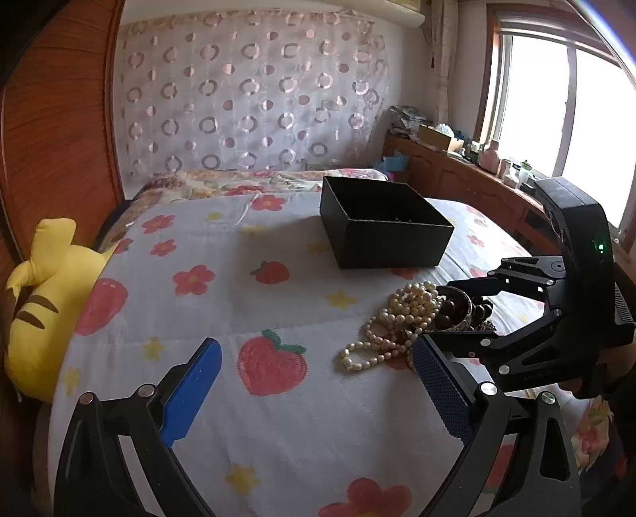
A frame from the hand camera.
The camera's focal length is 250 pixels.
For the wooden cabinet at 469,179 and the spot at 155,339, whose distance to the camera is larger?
The wooden cabinet at 469,179
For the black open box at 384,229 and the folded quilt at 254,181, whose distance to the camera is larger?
The folded quilt
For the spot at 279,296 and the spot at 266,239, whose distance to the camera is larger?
The spot at 266,239
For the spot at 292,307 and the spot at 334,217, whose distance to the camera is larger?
The spot at 334,217
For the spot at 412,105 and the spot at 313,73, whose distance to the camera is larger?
The spot at 412,105
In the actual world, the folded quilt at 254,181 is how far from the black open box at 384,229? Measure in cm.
109.1 centimetres
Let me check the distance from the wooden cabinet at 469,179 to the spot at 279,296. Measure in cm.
157.0 centimetres
